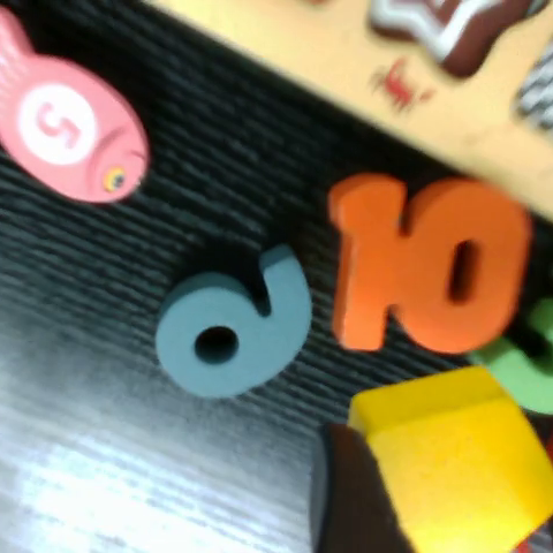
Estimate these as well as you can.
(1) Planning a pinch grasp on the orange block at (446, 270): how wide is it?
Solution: The orange block at (446, 270): about 0.041 meters.
